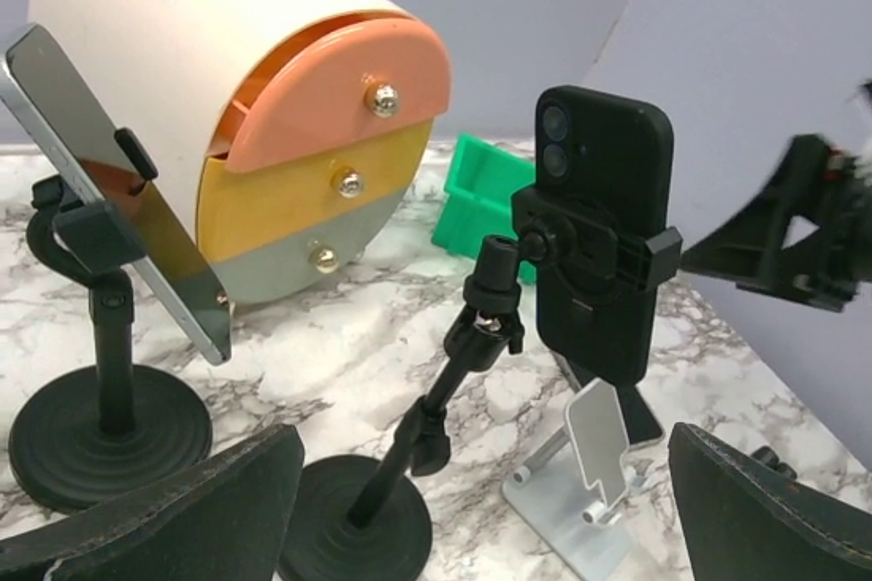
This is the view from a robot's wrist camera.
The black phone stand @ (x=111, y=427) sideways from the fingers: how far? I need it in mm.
left 244 millimeters
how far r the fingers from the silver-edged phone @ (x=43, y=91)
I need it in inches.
8.4 inches
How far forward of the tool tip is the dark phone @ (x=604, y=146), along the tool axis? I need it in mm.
167 millimeters
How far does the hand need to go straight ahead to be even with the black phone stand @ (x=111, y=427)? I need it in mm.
134 millimeters
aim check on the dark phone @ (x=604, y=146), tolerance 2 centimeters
no
